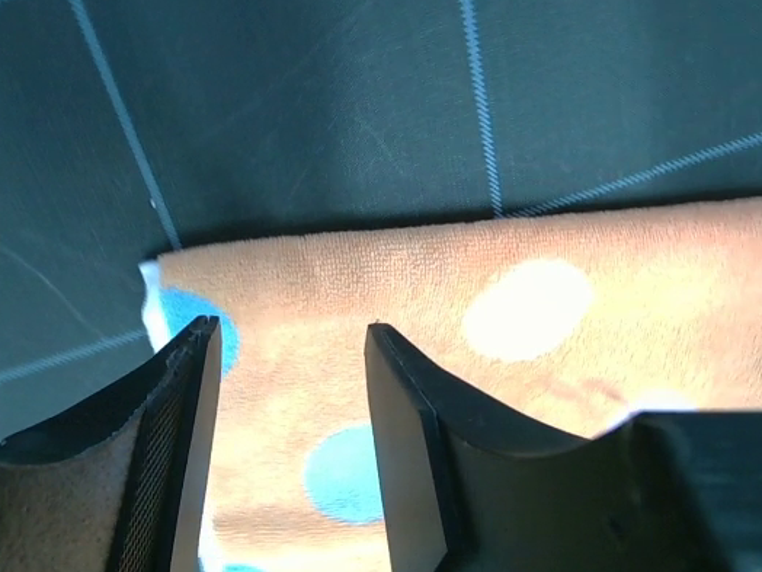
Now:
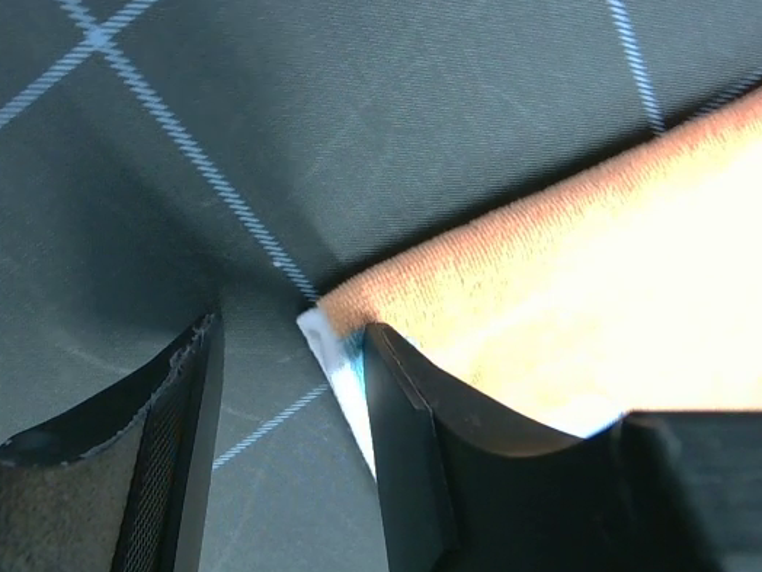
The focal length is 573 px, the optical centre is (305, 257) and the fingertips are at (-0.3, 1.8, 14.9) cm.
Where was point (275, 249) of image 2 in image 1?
[154, 191]
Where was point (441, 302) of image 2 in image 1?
[257, 288]
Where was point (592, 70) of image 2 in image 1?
[452, 141]
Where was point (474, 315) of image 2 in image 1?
[283, 309]
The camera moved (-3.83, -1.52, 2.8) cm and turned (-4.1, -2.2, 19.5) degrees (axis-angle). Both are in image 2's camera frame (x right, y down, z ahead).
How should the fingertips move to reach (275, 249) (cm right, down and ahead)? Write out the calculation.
In image 1: (154, 191)
Lens distortion: small
Corrected for the turn = (154, 191) rotated by (4.1, 2.2, -19.5) degrees = (156, 201)
Disparity in x = 156 - 275 = -119 px
Pixels from centre = 156 - 305 = -149 px
Depth = (focal length * move right - pixels from centre * move ahead) / disparity = (573 * (-3.83) - (-149) * 2.8) / (-119) = (-2194.59 - (-417.2)) / (-119) = -1777.39 / (-119) = 14.9 cm
Right of the camera = (x - centre x) * depth / focal length = (275 - 305) * 14.9 / 573 = -0.8 cm
Down from the camera = (y - centre y) * depth / focal length = (249 - 257) * 14.9 / 573 = -0.2 cm
Offset = (right, down, depth) - fingertips = (-0.8, -0.2, 14.9) - (-0.3, 1.8, 14.9) = (-0.5, -2.0, 0.0) cm
Between the fingers? no
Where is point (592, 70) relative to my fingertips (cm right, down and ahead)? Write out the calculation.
In image 1: (452, 141)
Lens distortion: small
Corrected for the turn = (452, 141) rotated by (4.1, 2.2, -19.5) degrees = (423, 49)
Disparity in x = 423 - 592 = -169 px
Pixels from centre = 423 - 305 = 118 px
Depth = (focal length * move right - pixels from centre * move ahead) / disparity = (573 * (-3.83) - 118 * 2.8) / (-169) = (-2194.59 - 330.4) / (-169) = -2524.99 / (-169) = 14.9 cm
Right of the camera = (x - centre x) * depth / focal length = (592 - 305) * 14.9 / 573 = 7.5 cm
Down from the camera = (y - centre y) * depth / focal length = (70 - 257) * 14.9 / 573 = -4.9 cm
Offset = (right, down, depth) - fingertips = (7.5, -4.9, 14.9) - (-0.3, 1.8, 14.9) = (7.8, -6.7, 0.0) cm
Between the fingers? no
